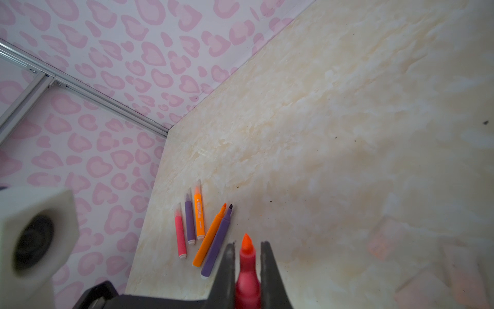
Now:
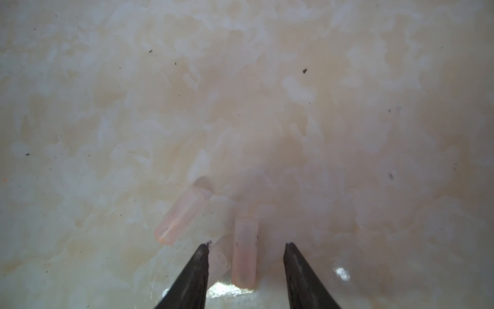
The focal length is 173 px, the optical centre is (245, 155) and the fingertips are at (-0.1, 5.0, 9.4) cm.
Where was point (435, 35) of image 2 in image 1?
out of view
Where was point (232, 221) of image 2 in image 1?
[439, 249]
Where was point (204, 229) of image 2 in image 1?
[408, 254]
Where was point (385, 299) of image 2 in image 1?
out of view
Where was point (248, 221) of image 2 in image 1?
[458, 247]
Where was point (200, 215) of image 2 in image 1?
[402, 242]
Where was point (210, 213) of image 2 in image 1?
[412, 241]
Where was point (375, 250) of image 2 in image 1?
out of view
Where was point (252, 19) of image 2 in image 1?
[413, 100]
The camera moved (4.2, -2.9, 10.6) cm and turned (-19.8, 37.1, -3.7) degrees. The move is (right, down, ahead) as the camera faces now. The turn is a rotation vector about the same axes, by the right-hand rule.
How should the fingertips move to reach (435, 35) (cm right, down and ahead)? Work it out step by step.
Same point in image 1: out of view, so can't triangulate
Depth ~ 11.8 cm
Right of the camera ~ 13.0 cm
Down from the camera ~ -7.7 cm
From the fingertips = (right, down, depth) - fingertips = (13.0, -7.7, 11.8) - (-0.1, 5.0, 9.4) = (13.1, -12.7, 2.4) cm
Would the fingertips close on that exact spot? no
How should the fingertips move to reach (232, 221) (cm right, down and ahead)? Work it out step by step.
Same point in image 1: (439, 249)
Lens distortion: small
With the camera's turn undone = (439, 249) rotated by (19.8, -37.1, 3.7) degrees = (270, 168)
Shift in y = 168 - 221 = -53 px
Pixels from centre = 168 - 155 = 13 px
Depth = (focal length * move down - pixels from centre * move ahead) / shift = (173 * (-2.9) - 13 * 10.6) / (-53) = (-501.7 - 137.8) / (-53) = -639.5 / (-53) = 12.1 cm
Right of the camera ~ -0.9 cm
Down from the camera ~ 4.3 cm
From the fingertips = (right, down, depth) - fingertips = (-0.9, 4.3, 12.1) - (-0.1, 5.0, 9.4) = (-0.8, -0.7, 2.7) cm
Would the fingertips close on that exact spot? no
